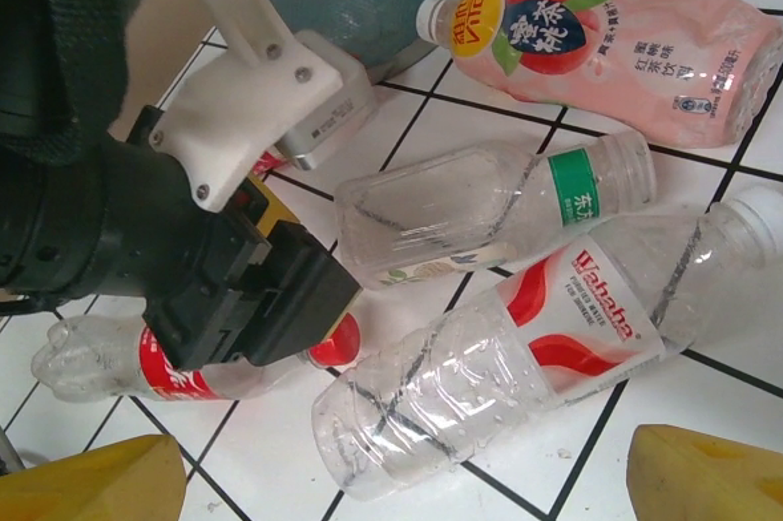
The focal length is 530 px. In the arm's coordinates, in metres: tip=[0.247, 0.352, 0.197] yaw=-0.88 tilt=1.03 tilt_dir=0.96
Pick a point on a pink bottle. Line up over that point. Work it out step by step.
Pink bottle: pixel (681, 67)
Going straight down, the gripper lands at: (569, 515)
Gap right in the picture ≈ 0.091 m
Gap up in the picture ≈ 0.176 m
Picture right, in the arm's axes = (cos(yaw), sin(yaw)) = (cos(-0.88), sin(-0.88)) = (0.637, -0.771)
Picture up, in the arm's axes = (-sin(yaw), cos(yaw)) = (0.771, 0.637)
Move = gap right × picture right + gap up × picture up = 0.091 × (0.637, -0.771) + 0.176 × (0.771, 0.637) = (0.194, 0.042) m
Goal = tip + move = (0.247, 0.352) + (0.194, 0.042) = (0.441, 0.394) m
Distance to move = √(0.194² + 0.042²) = 0.198 m
Lined up to begin with (within 0.02 m)? 0.198 ≥ 0.02, so no
